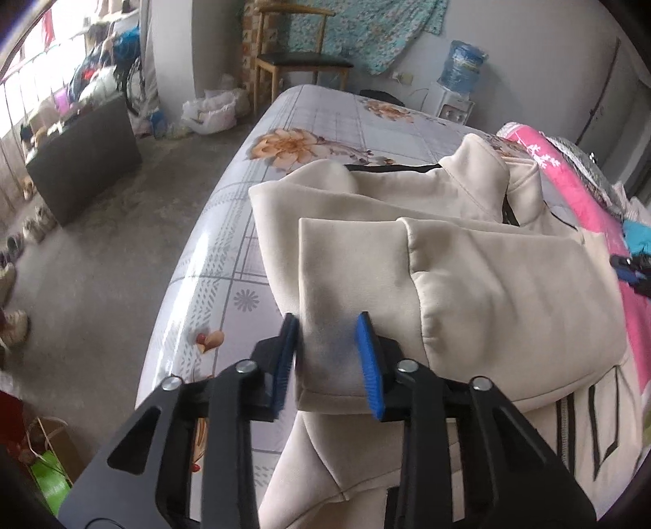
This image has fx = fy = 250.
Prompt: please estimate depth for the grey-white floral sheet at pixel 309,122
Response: 277 millimetres

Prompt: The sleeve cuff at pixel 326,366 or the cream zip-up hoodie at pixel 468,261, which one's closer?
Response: the sleeve cuff

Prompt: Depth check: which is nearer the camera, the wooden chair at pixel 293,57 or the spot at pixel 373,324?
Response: the spot at pixel 373,324

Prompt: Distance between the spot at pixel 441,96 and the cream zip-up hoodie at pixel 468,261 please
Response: 1723 millimetres

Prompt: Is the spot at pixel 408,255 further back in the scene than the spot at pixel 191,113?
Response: no

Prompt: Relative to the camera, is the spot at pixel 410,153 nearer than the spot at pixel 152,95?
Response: yes

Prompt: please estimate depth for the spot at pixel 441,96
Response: 1290 millimetres

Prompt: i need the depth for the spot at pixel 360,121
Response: 309 millimetres

